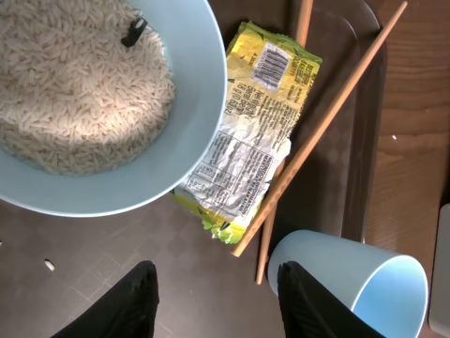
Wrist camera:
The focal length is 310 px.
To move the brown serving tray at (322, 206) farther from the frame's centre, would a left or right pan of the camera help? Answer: left
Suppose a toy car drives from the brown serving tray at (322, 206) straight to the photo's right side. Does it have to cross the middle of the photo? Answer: no
